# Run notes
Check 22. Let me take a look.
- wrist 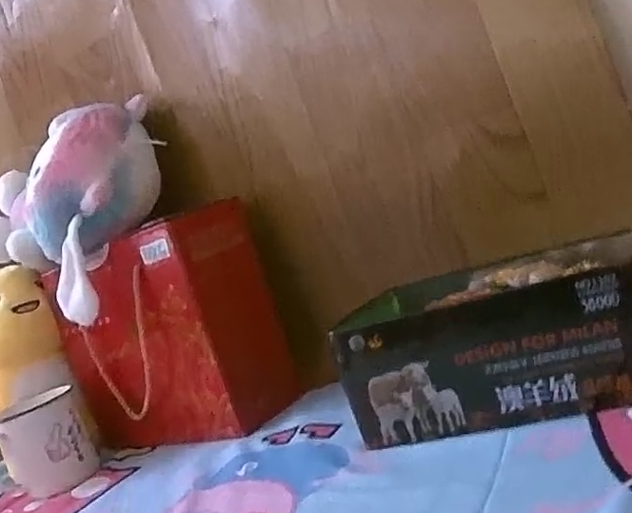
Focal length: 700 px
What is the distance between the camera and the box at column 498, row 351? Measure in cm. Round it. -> 40 centimeters
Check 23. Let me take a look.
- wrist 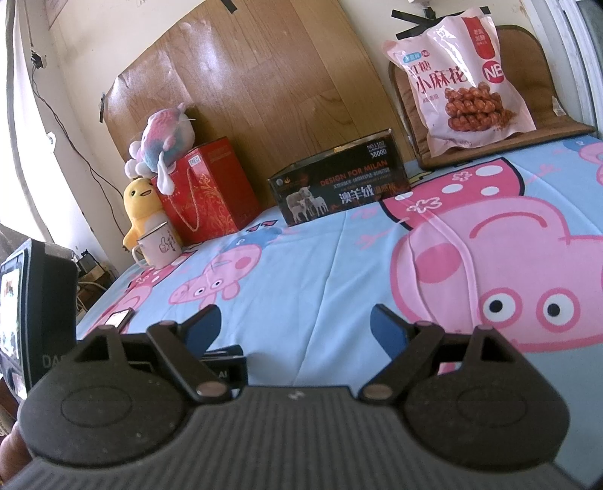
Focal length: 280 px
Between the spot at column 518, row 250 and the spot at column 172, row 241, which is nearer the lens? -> the spot at column 518, row 250
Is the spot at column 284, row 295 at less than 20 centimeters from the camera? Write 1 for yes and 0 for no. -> 0
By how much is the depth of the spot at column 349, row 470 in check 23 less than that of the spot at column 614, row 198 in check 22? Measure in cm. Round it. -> 51 centimeters
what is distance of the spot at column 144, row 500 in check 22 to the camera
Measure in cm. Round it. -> 50 centimeters
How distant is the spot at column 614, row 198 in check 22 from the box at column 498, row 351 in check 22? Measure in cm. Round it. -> 23 centimeters
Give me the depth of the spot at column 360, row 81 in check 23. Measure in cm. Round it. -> 46 centimeters
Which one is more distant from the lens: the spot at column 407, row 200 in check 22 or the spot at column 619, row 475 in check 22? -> the spot at column 407, row 200 in check 22
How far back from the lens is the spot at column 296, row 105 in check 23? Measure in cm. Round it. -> 53 centimeters
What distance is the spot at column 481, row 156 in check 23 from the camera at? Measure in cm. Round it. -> 34 centimeters
